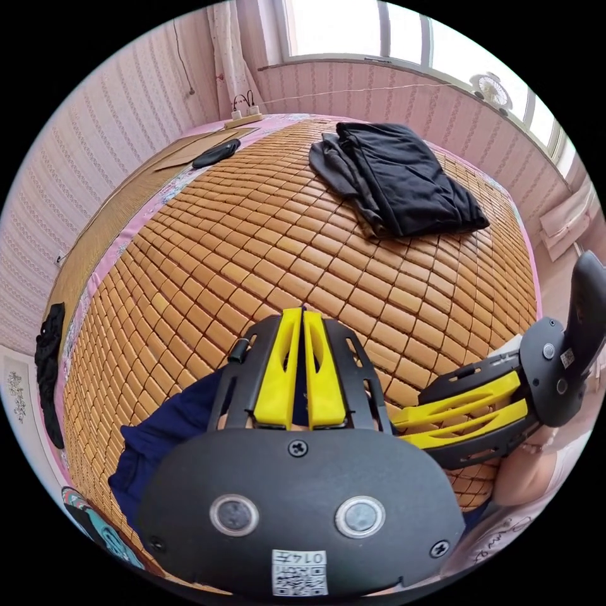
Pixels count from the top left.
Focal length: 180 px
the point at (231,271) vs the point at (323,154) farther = The point at (323,154)
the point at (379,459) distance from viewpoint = 1.6 inches
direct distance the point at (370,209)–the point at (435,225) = 4.9 inches
